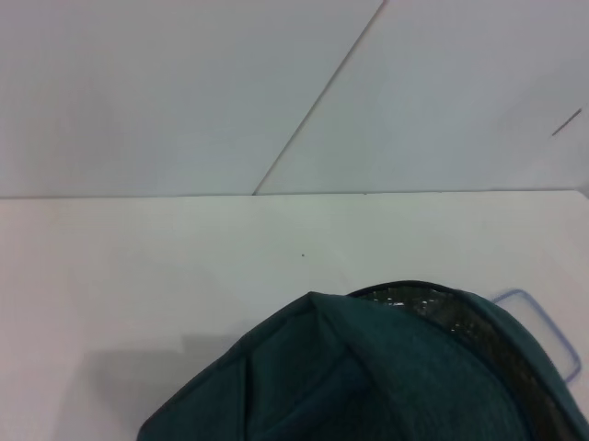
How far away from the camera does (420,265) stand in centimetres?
55.7

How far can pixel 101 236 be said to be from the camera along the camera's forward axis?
0.393 m

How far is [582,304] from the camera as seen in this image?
0.668 metres

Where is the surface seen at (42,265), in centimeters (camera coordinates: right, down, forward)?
(-15.5, 2.7, 35.7)

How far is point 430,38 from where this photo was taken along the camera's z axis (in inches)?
16.53

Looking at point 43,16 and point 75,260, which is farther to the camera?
point 75,260

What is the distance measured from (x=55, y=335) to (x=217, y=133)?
176mm

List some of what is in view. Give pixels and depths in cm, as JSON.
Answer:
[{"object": "lunch box", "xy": [544, 331], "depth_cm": 59.2}]

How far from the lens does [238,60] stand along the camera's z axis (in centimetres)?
36.1

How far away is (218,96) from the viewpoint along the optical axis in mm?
381

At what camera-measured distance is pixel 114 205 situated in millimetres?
417

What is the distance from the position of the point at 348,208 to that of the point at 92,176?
0.256 metres

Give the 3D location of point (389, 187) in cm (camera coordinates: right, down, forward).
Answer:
(10.9, -3.8, 60.4)

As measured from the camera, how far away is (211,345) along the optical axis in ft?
1.244

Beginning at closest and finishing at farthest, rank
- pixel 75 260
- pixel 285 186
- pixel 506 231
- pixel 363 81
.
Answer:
pixel 75 260 → pixel 363 81 → pixel 285 186 → pixel 506 231

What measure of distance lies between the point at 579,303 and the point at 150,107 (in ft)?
1.819

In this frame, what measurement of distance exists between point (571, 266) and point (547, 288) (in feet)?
0.296

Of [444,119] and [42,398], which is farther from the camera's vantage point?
[444,119]
